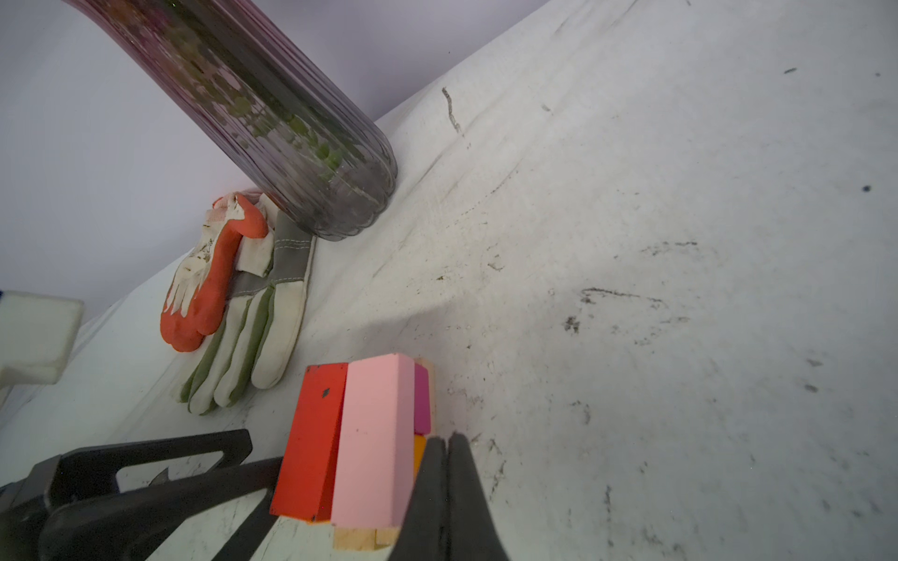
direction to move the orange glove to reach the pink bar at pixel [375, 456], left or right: right
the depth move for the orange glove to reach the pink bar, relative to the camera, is closer
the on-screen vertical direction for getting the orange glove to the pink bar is down
